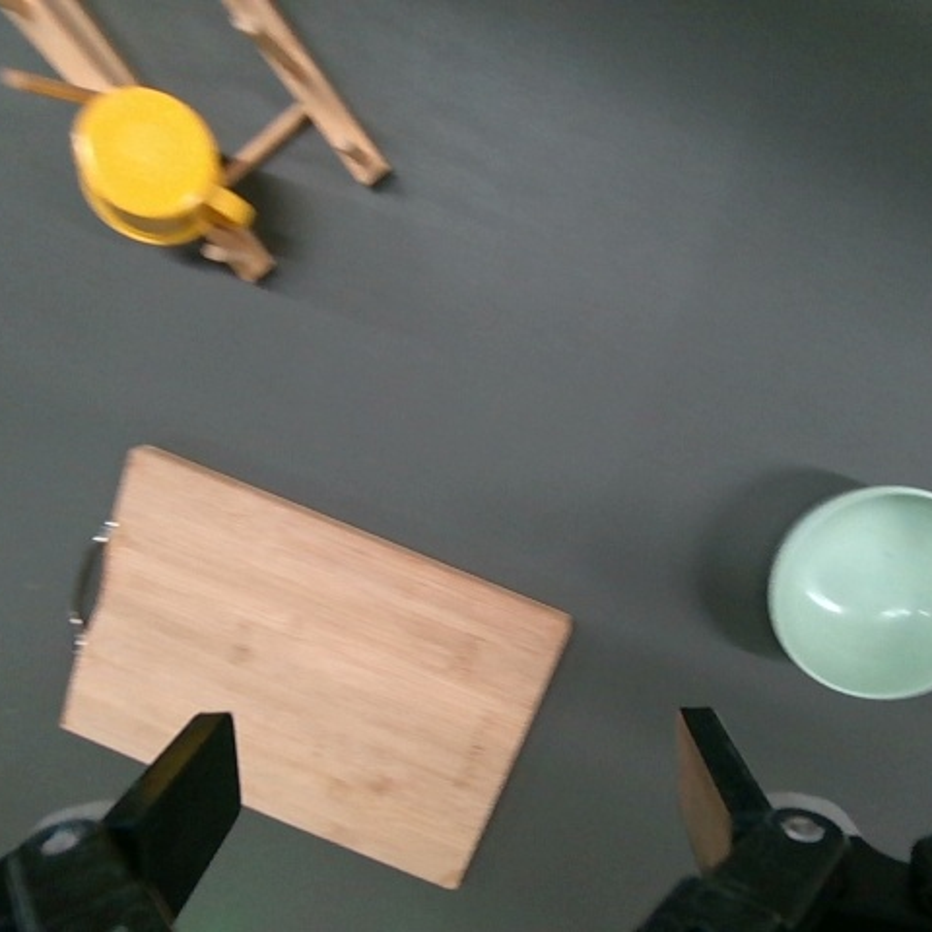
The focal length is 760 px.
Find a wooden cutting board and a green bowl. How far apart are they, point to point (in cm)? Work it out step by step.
Wooden cutting board: at (381, 674), depth: about 53.8 cm
Green bowl: at (886, 583), depth: about 48.9 cm
Difference across the image: about 34.5 cm
Depth difference = 53.8 - 48.9 = 4.9 cm
Distance = sqrt(difference across the image^2 + depth difference^2) = sqrt(34.5^2 + 4.9^2) = 34.8 cm
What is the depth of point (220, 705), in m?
0.559
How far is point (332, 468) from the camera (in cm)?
52.6
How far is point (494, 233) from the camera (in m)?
0.484
